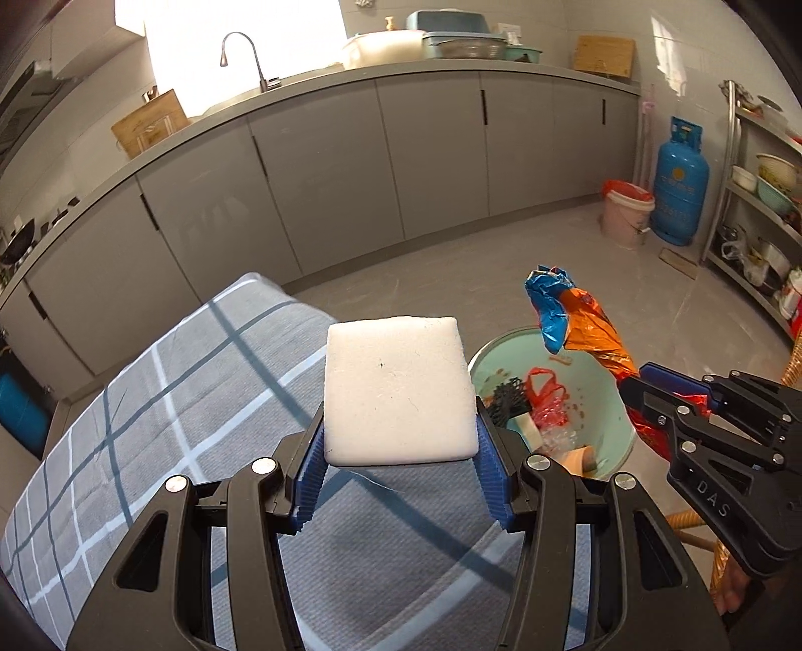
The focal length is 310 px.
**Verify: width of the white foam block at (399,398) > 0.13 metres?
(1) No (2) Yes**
(1) No

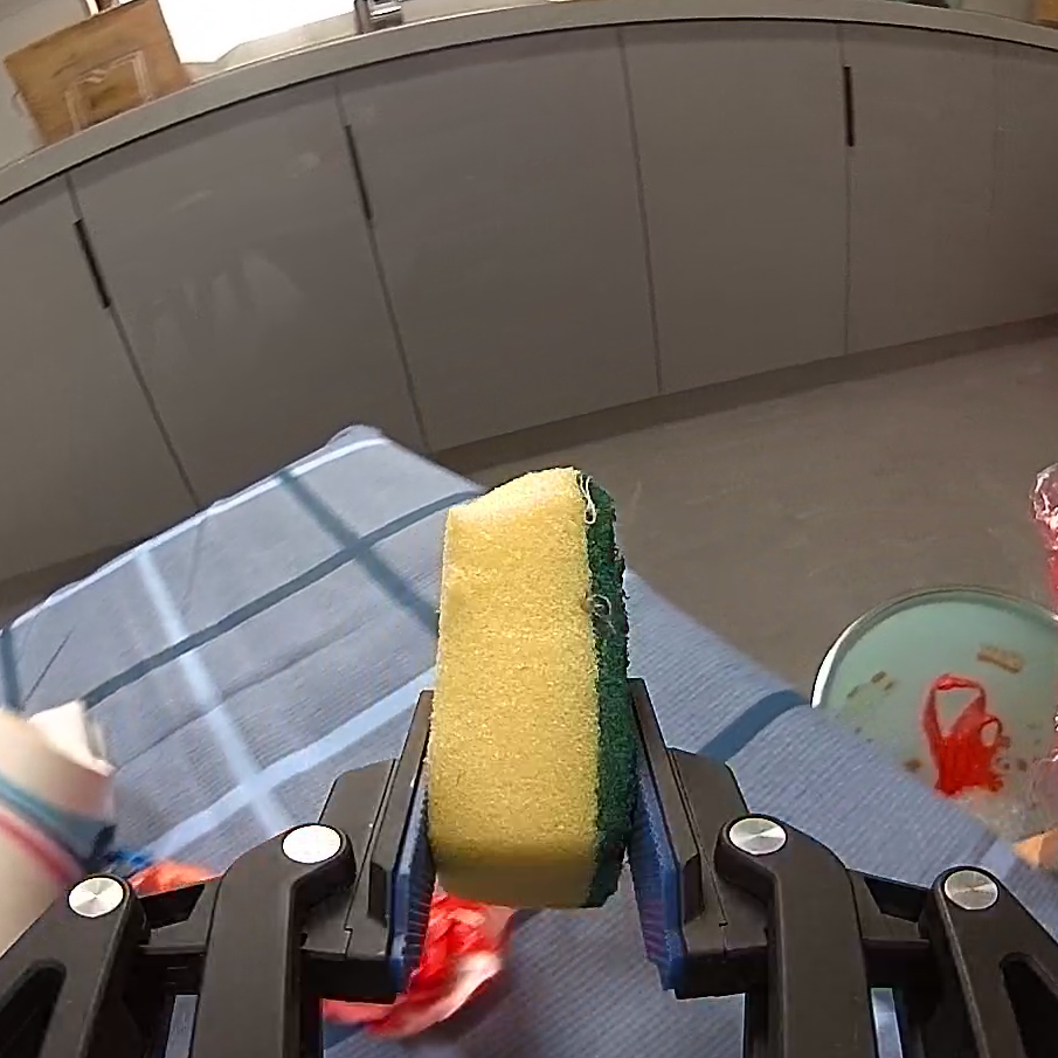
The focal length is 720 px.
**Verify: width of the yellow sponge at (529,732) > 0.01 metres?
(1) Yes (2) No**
(1) Yes

